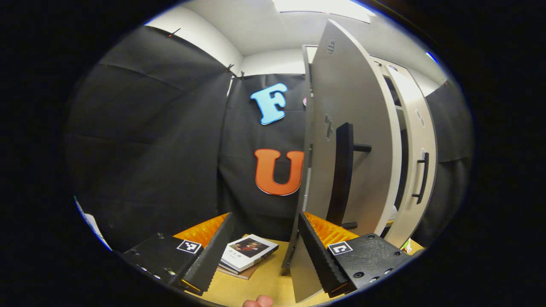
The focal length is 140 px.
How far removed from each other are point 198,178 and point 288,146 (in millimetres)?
642

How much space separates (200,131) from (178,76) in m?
0.46

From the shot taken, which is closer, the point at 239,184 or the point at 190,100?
the point at 190,100

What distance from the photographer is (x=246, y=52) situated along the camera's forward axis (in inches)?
47.23

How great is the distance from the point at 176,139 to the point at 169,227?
628 mm

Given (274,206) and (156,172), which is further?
(274,206)

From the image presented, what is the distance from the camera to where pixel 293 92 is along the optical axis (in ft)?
2.98

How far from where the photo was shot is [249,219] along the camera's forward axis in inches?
34.15

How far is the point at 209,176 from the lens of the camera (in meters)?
0.89

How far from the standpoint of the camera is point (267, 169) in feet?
2.86

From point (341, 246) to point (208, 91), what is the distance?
1.09 m

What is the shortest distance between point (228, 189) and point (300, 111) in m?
0.80

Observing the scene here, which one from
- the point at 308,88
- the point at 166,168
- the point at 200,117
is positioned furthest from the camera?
the point at 200,117

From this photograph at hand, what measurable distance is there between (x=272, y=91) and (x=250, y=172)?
2.315 feet

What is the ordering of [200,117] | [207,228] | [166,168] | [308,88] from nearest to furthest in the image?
[207,228], [308,88], [166,168], [200,117]

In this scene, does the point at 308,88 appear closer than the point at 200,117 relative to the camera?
Yes

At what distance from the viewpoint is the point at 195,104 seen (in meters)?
0.74

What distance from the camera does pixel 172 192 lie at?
61.6cm

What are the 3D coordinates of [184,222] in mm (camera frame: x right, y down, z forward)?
(-571, 511, 655)

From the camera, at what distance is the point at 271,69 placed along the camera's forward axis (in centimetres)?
114.6

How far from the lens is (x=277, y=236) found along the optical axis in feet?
2.65

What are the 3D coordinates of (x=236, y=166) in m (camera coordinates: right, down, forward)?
(-0.246, 0.097, 0.934)

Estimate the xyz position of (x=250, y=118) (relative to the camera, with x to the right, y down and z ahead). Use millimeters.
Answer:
(-158, -295, 955)
